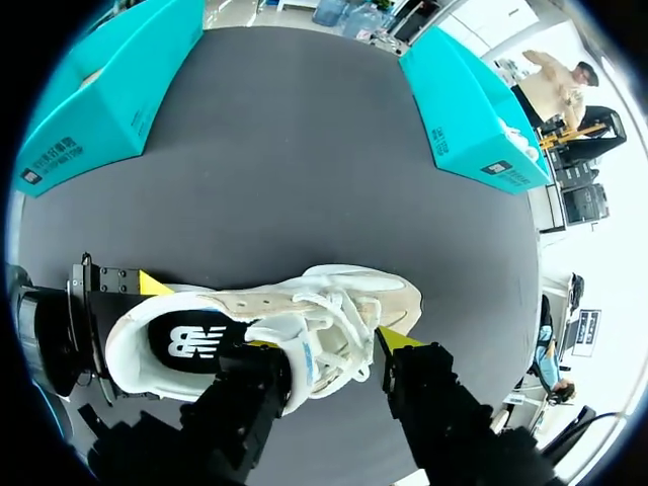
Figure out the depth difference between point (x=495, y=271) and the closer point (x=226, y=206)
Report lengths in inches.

6.5 in.

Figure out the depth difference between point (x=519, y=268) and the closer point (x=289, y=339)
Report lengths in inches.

12.8 in.

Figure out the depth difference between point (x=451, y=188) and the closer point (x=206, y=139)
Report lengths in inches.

5.2 in.

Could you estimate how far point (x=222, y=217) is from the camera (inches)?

7.6 in.

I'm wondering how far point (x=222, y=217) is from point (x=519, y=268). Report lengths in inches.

26.1 in.

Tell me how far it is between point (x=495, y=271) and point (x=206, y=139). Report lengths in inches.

21.5 in.

